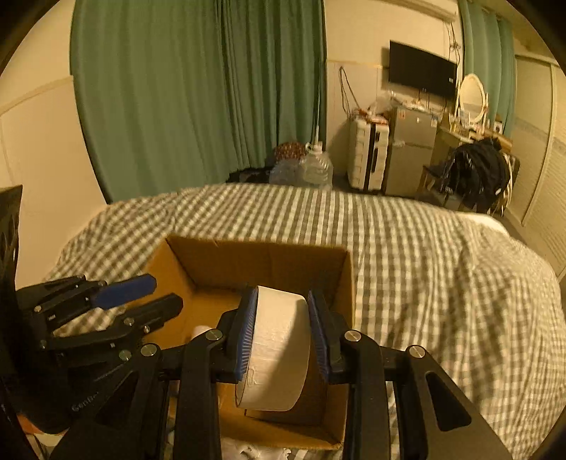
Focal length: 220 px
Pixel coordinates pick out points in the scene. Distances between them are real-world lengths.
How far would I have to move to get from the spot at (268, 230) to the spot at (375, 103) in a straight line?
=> approximately 1.92 m
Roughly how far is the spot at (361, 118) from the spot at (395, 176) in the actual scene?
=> approximately 0.57 m
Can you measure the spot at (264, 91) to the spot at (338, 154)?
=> approximately 0.98 m
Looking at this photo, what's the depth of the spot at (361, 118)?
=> approximately 1.51 m
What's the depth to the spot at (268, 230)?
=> approximately 0.38 m
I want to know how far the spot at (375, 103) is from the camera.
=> approximately 1.59 m
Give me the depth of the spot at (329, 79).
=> approximately 1.59 m
